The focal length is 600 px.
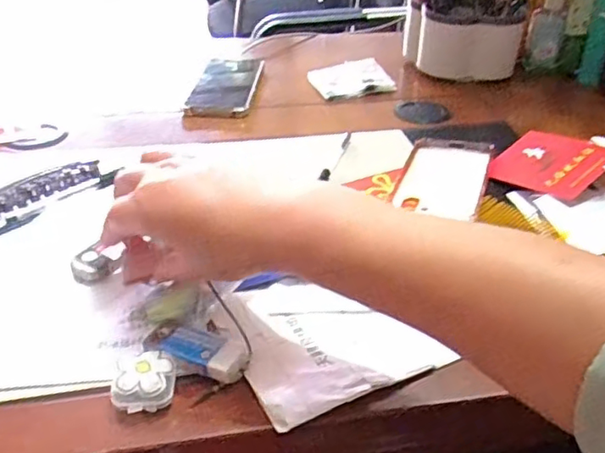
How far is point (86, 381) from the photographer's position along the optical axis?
0.360m

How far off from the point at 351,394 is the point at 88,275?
0.208 metres

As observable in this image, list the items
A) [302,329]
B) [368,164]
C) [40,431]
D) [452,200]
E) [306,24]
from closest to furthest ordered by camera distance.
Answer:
[40,431], [302,329], [452,200], [368,164], [306,24]

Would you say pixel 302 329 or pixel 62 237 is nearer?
pixel 302 329

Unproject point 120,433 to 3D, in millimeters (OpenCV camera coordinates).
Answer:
(-99, 112, 329)

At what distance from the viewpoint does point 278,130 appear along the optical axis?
632 millimetres

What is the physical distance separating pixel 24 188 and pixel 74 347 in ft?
0.625

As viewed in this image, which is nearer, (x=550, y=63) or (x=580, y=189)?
(x=580, y=189)

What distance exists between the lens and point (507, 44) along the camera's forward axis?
29.01 inches

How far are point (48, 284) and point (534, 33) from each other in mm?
663

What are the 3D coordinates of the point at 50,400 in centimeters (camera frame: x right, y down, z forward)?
(-14.5, 10.0, 34.9)

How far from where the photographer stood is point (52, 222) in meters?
0.484

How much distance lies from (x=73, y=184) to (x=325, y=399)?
31.8 centimetres

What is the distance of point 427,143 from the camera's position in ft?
1.976

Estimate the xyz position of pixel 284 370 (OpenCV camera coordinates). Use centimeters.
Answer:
(-1.1, 8.5, 35.8)

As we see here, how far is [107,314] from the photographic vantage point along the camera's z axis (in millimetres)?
401

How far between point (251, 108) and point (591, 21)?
0.428 metres

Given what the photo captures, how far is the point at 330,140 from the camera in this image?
24.04 inches

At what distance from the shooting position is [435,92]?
2.580 ft

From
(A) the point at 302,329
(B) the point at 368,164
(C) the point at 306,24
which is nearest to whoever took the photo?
(A) the point at 302,329

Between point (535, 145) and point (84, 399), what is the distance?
44.9 cm

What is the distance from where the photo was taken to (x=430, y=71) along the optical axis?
780 mm
